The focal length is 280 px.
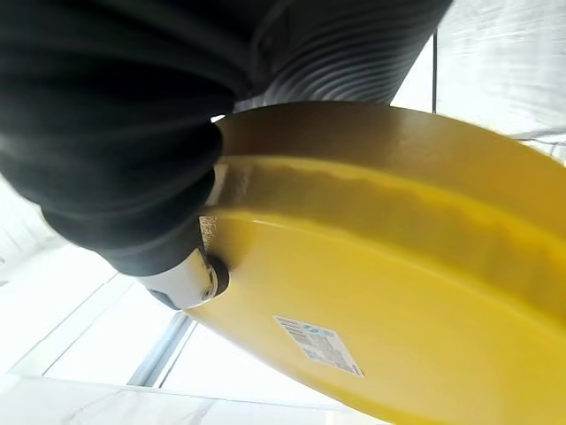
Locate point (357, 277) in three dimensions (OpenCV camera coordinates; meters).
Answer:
(0.027, 0.015, 0.085)

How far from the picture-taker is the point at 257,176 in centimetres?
7.1

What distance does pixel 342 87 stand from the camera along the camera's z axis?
93 mm

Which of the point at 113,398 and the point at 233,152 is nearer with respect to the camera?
the point at 233,152

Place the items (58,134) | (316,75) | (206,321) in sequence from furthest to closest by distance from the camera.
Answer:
(206,321), (316,75), (58,134)

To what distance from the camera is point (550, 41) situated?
1155mm

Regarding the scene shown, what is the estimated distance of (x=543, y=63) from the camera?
122.9 cm

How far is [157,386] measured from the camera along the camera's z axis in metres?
1.181

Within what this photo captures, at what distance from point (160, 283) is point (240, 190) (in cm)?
3.7

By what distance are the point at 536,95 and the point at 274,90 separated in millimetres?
1895

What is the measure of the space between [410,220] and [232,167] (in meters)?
0.046

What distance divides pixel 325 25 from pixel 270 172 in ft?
0.130

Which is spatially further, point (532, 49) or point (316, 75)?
point (532, 49)

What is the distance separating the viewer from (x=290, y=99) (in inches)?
3.50

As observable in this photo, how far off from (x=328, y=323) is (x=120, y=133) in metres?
0.107

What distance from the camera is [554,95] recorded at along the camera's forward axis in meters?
1.190

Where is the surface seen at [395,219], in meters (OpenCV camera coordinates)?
(0.026, -0.002, 0.058)

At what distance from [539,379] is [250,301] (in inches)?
4.23

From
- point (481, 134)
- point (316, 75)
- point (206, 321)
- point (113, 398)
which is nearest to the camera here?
point (481, 134)

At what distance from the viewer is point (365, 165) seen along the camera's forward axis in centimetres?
6.2

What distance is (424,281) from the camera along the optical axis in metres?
0.072

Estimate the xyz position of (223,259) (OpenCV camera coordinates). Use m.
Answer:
(-0.019, 0.013, 0.113)

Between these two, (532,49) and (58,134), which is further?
(532,49)
